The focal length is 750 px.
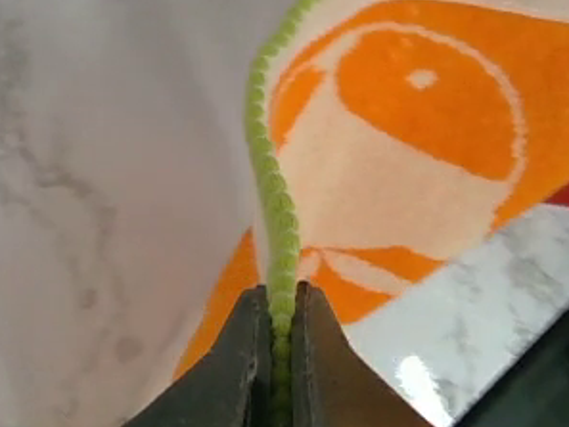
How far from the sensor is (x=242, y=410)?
0.085 metres

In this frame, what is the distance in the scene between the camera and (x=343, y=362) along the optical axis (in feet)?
0.332

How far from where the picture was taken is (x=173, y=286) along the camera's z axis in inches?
13.94

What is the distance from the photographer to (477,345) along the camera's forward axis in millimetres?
474

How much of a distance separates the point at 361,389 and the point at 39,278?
0.833 ft

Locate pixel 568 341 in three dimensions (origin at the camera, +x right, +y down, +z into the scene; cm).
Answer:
(19.8, 9.0, 52.3)

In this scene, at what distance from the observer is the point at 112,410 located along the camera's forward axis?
0.341 m

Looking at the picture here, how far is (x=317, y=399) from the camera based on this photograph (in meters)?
0.089

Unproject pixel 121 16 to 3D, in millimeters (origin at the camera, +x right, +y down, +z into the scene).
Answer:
(-72, -88, 333)

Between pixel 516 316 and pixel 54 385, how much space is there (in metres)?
0.303

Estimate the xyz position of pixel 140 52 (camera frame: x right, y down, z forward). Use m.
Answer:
(-0.065, -0.073, 0.339)

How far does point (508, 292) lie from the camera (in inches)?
19.18

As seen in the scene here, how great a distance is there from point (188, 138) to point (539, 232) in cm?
26.6

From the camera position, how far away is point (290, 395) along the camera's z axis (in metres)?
0.095

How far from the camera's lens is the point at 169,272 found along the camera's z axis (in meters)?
0.353
